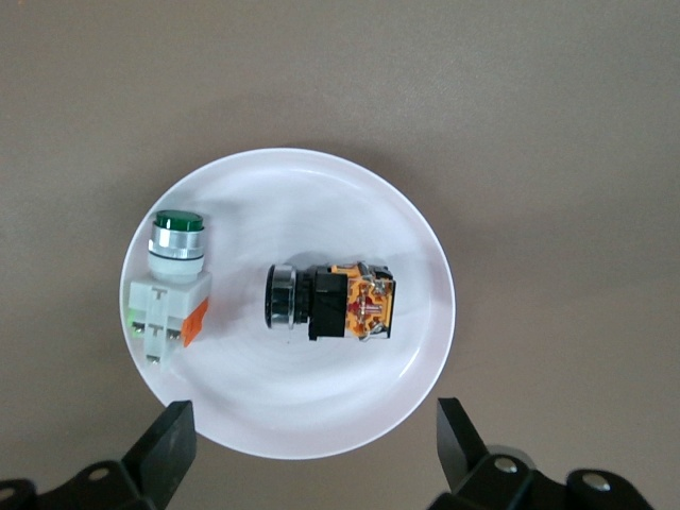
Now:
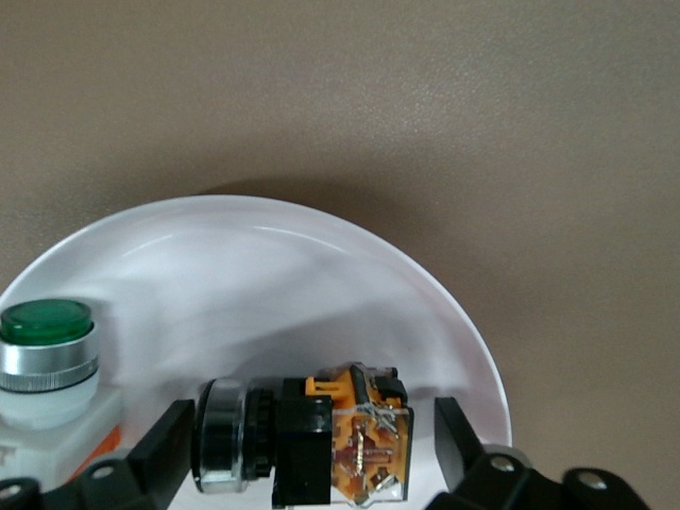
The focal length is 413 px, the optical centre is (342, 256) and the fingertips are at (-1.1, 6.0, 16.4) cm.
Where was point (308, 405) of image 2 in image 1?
[334, 277]
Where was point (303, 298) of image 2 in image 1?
[332, 217]
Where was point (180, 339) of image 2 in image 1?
[252, 241]
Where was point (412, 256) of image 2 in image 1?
[404, 194]
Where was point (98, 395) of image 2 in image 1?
[201, 272]
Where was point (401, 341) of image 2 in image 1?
[390, 248]
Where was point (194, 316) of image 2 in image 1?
[262, 226]
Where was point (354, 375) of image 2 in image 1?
[360, 267]
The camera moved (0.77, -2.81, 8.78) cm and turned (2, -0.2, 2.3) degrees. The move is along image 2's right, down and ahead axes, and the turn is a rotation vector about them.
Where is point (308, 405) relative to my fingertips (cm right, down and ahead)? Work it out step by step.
Same point in image 1: (334, 277)
Lens distortion: small
Corrected for the turn = (334, 277) rotated by (-2, 0.2, -2.3) degrees = (337, 292)
Disparity in y = 292 - 405 = -113 px
Pixels from centre = 292 - 256 = 36 px
Depth = (focal length * move down - pixels from centre * move ahead) / disparity = (413 * (-2.81) - 36 * 8.78) / (-113) = (-1160.53 - 316.08) / (-113) = -1476.61 / (-113) = 13.1 cm
Right of the camera = (x - centre x) * depth / focal length = (308 - 342) * 13.1 / 413 = -1.1 cm
Down from the camera = (y - centre y) * depth / focal length = (405 - 256) * 13.1 / 413 = 4.7 cm
From the fingertips = (right, down, depth) - fingertips = (-1.1, 4.7, 13.1) - (-1.1, 6.0, 16.4) = (0.0, -1.3, -3.3) cm
Would closing now pinch that exact spot? maybe
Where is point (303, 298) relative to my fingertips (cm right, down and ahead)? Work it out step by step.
Same point in image 1: (332, 217)
Lens distortion: small
Corrected for the turn = (332, 217) rotated by (-2, 0.2, -2.3) degrees = (332, 232)
Disparity in y = 232 - 298 = -66 px
Pixels from centre = 232 - 256 = -24 px
Depth = (focal length * move down - pixels from centre * move ahead) / disparity = (413 * (-2.81) - (-24) * 8.78) / (-66) = (-1160.53 - (-210.72)) / (-66) = -949.81 / (-66) = 14.4 cm
Right of the camera = (x - centre x) * depth / focal length = (303 - 342) * 14.4 / 413 = -1.4 cm
Down from the camera = (y - centre y) * depth / focal length = (298 - 256) * 14.4 / 413 = 1.5 cm
From the fingertips = (right, down, depth) - fingertips = (-1.4, 1.5, 14.4) - (-1.1, 6.0, 16.4) = (-0.3, -4.5, -2.0) cm
Would closing now pinch that exact spot? no
